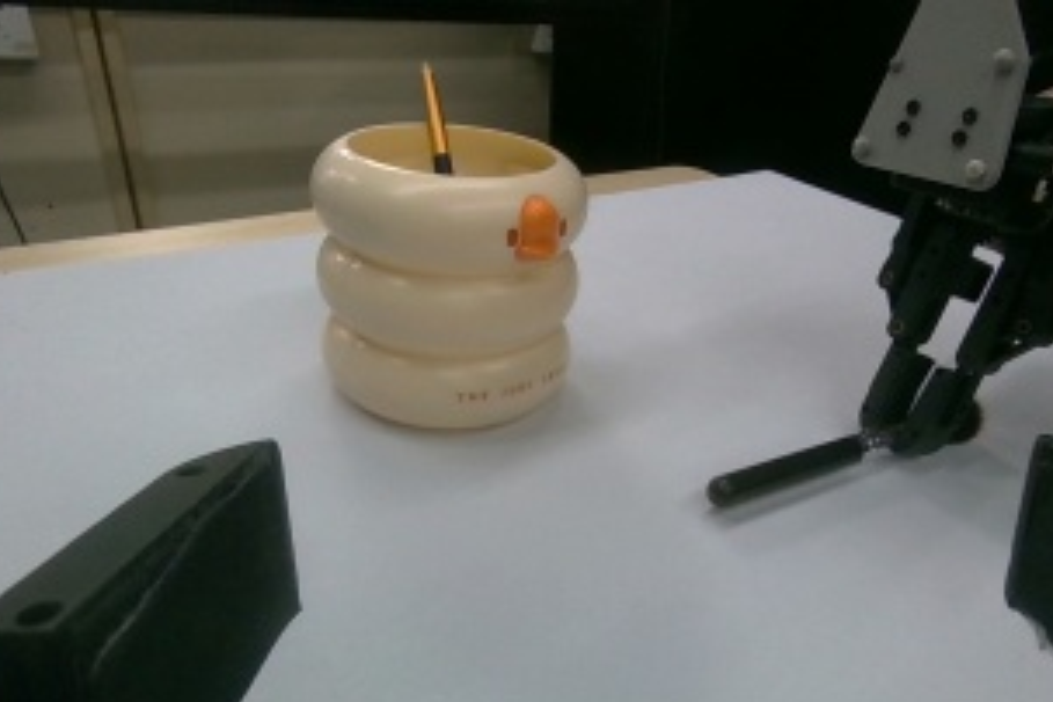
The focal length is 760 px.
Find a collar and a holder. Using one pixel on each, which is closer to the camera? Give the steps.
Collar: at (877, 446), depth ≈ 31.4 cm
Holder: at (450, 290), depth ≈ 26.3 cm
Compare the depths: 26.3 < 31.4
Closer: holder
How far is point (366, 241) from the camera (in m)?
0.256
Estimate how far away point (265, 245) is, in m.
0.436
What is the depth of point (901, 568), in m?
0.259
